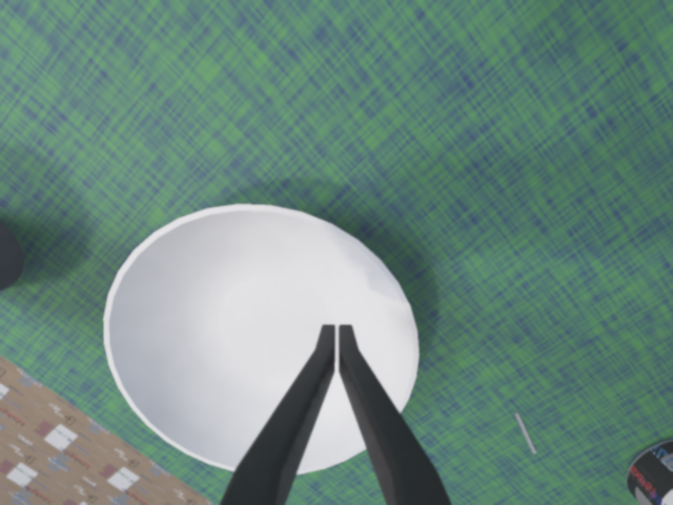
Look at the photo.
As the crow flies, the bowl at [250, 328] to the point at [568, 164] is 234 millimeters.
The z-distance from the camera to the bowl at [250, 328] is 231 millimeters.
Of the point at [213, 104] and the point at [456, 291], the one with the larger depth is the point at [456, 291].
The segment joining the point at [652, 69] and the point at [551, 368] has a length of 201 millimeters.
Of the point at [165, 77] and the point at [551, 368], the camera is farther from the point at [551, 368].
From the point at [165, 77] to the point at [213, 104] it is 30 millimeters.
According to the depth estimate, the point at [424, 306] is 228 millimeters from the camera.
